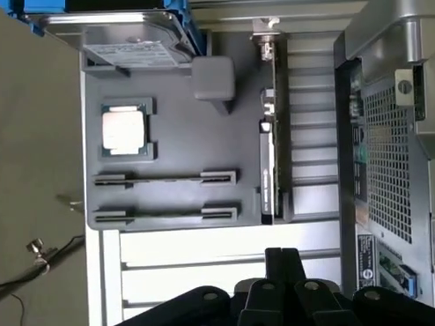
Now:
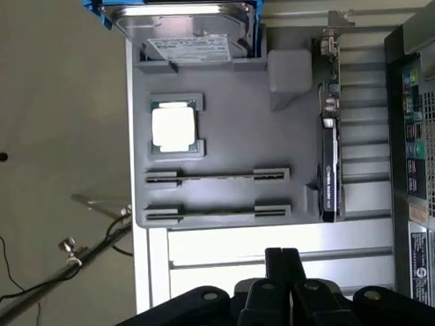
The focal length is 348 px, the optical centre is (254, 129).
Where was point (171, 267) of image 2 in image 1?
[123, 268]
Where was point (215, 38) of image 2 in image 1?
[150, 44]
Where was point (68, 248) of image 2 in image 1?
[35, 250]
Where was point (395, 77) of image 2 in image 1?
[342, 81]
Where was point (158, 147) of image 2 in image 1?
[109, 150]
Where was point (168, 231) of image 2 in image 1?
[120, 233]
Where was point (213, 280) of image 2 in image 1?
[165, 281]
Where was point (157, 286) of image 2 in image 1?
[109, 287]
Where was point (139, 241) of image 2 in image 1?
[91, 243]
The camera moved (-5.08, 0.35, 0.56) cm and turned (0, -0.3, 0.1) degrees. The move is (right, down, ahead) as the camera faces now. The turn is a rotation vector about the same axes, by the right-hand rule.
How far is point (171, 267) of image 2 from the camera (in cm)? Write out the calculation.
In image 1: (123, 268)
Lens distortion: small
Corrected for the turn = (123, 268) rotated by (0, 0.3, -0.1) degrees = (125, 268)
Parallax in x = 125 - 171 = -46 px
Pixels from centre = 125 - 254 = -129 px
Depth = (focal length · move right - pixels from centre · move ahead) / parallax = (348 · (-5.08) - (-129) · 0.56) / (-46) = (-1767.84 - (-72.24)) / (-46) = -1695.6 / (-46) = 36.9 cm
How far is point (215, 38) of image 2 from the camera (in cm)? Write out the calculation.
In image 1: (150, 44)
Lens distortion: small
Corrected for the turn = (150, 44) rotated by (0, 0.3, -0.1) degrees = (152, 44)
Parallax in x = 152 - 215 = -63 px
Pixels from centre = 152 - 254 = -102 px
Depth = (focal length · move right - pixels from centre · move ahead) / parallax = (348 · (-5.08) - (-102) · 0.56) / (-63) = (-1767.84 - (-57.12)) / (-63) = -1710.72 / (-63) = 27.2 cm
